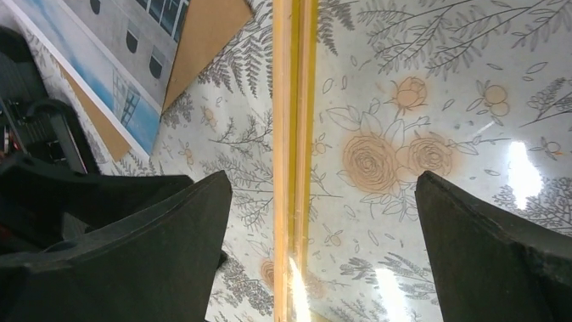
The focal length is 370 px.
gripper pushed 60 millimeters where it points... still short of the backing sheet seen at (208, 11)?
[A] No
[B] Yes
[B]

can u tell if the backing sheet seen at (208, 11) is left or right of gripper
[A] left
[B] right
[A]

